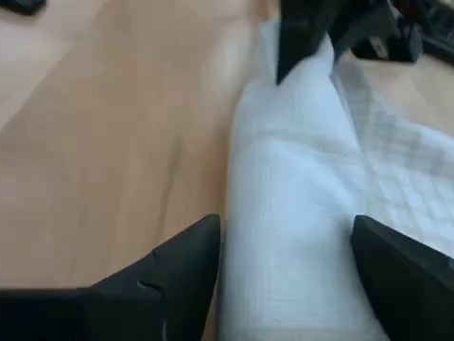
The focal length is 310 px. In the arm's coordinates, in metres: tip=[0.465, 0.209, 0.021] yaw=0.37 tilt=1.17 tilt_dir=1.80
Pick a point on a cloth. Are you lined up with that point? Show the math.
Cloth: at (332, 161)
Spot straight below the gripper: (289, 224)
Offset right in the image ≈ 0.021 m
Offset up in the image ≈ 0.036 m
Image right, in the arm's axes = (cos(yaw), sin(yaw)) = (cos(0.37), sin(0.37)) = (0.932, 0.362)
Image up, in the arm's axes = (-sin(yaw), cos(yaw)) = (-0.362, 0.932)
Move = offset right × image right + offset up × image up = 0.021 × (0.932, 0.362) + 0.036 × (-0.362, 0.932) = (0.007, 0.041) m
Goal = tip + move = (0.465, 0.209) + (0.007, 0.041) = (0.472, 0.250) m
Distance to move = √(0.007² + 0.041²) = 0.042 m
Lined up (within 0.02 m)? 0.042 ≥ 0.02, so no
